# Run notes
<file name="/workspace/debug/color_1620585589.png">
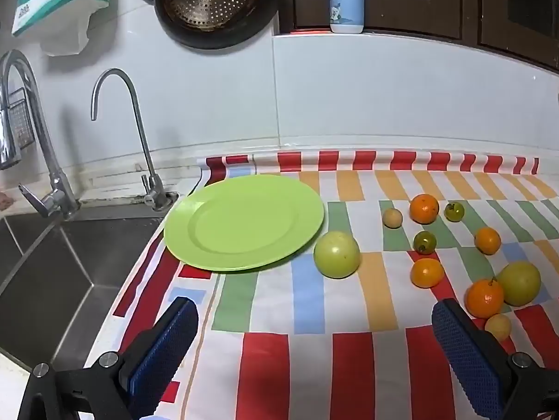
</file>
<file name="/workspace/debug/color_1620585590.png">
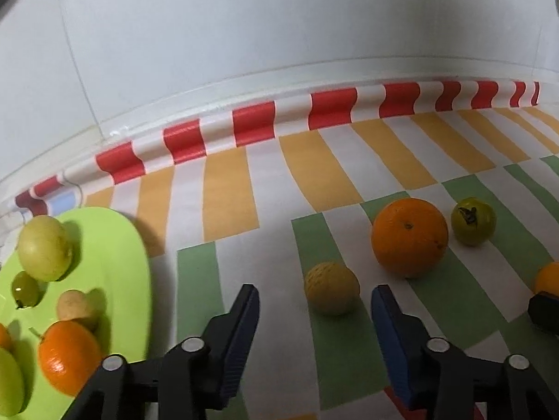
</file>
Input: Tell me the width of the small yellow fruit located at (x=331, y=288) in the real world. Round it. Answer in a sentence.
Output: From the image, the width of the small yellow fruit located at (x=331, y=288) is estimated at 3 cm.
